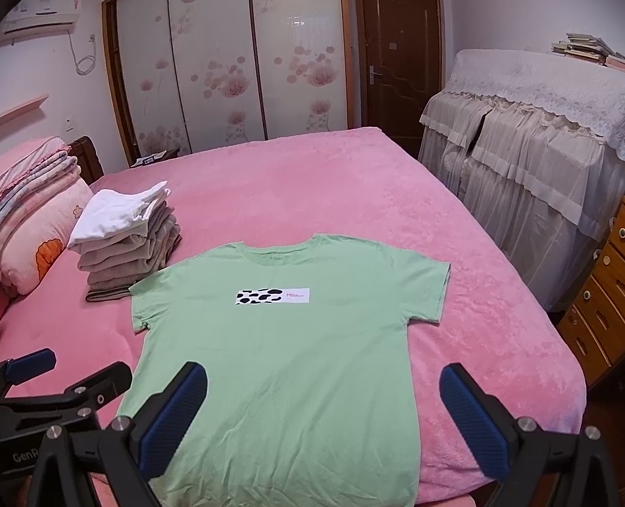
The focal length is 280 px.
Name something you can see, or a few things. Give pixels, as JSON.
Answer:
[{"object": "air conditioner", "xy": [41, 16]}]

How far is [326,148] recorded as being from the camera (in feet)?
4.18

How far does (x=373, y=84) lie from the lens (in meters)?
2.46

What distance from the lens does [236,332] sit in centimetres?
44.5

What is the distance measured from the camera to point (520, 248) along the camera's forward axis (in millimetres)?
982

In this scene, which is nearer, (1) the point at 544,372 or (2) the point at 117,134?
(1) the point at 544,372

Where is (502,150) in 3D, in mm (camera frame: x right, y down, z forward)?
(864, -508, 1000)

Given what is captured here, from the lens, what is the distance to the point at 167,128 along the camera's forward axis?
6.912 feet

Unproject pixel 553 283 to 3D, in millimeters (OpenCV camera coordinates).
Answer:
(968, 89, 803)

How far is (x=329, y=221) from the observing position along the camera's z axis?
2.305 ft

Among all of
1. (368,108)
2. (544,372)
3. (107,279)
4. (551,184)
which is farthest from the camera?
(368,108)

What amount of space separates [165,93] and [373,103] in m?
2.03

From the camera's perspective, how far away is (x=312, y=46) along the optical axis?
1769 millimetres

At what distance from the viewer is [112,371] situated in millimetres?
121

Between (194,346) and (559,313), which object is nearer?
(194,346)

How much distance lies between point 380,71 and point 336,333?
9.457ft

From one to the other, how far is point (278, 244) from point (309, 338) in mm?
278

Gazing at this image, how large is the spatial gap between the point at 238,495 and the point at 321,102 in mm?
2401
